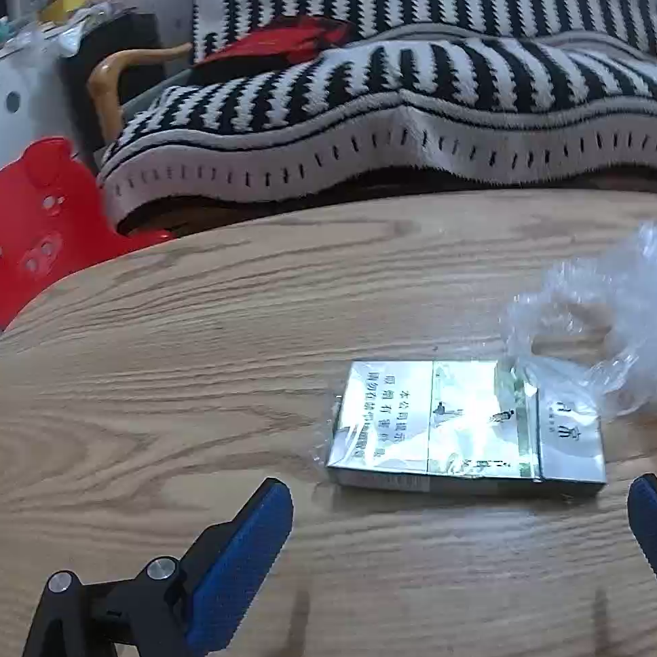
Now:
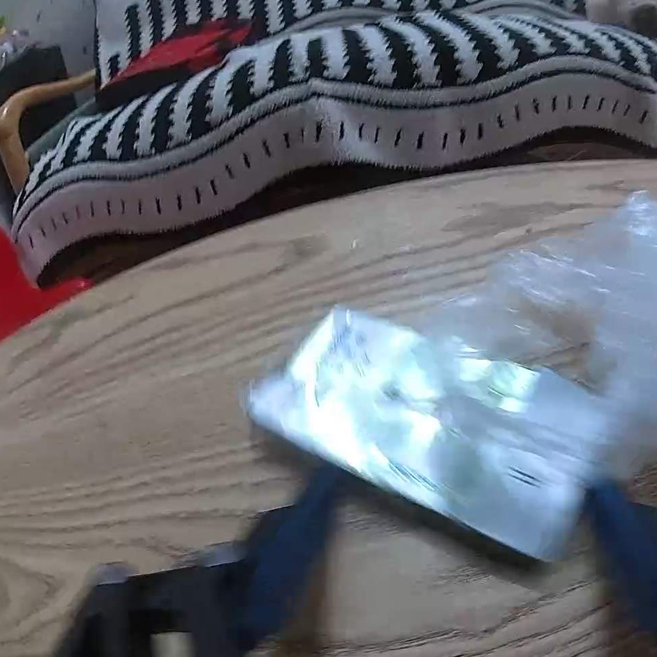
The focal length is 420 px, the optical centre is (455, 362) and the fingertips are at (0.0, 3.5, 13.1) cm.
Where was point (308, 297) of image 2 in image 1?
[405, 261]
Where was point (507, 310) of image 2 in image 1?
[550, 304]
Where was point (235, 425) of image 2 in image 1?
[341, 337]
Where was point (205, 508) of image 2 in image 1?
[311, 387]
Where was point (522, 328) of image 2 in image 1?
[562, 317]
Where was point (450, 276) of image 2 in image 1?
[510, 261]
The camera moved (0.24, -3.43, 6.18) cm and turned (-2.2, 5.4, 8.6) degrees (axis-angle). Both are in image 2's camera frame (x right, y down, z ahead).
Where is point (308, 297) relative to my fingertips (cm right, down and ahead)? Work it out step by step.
Same point in image 1: (405, 261)
Lens distortion: small
Corrected for the turn = (405, 261) rotated by (2.2, -5.4, -8.6) degrees = (347, 254)
Parallax in y = 254 - 297 = -43 px
Pixels from centre = 254 - 362 = -108 px
Depth = (focal length * move down - pixels from centre * move ahead) / parallax = (420 * (-3.43) - (-108) * 6.18) / (-43) = (-1440.6 - (-667.44)) / (-43) = -773.16 / (-43) = 18.0 cm
Right of the camera ≈ -6.7 cm
Down from the camera ≈ -2.9 cm
Offset = (right, down, depth) - fingertips = (-6.7, -2.9, 18.0) - (0.0, 3.5, 13.1) = (-6.7, -6.4, 4.9) cm
Would closing now pinch that exact spot? no
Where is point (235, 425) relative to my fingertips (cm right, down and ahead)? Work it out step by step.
Same point in image 1: (341, 337)
Lens distortion: too large to triangulate
Depth by eye ≈ 14.0 cm
Right of the camera ≈ -8.2 cm
Down from the camera ≈ 2.3 cm
Offset = (right, down, depth) - fingertips = (-8.2, 2.3, 14.0) - (0.0, 3.5, 13.1) = (-8.2, -1.2, 0.9) cm
Would closing now pinch that exact spot? no
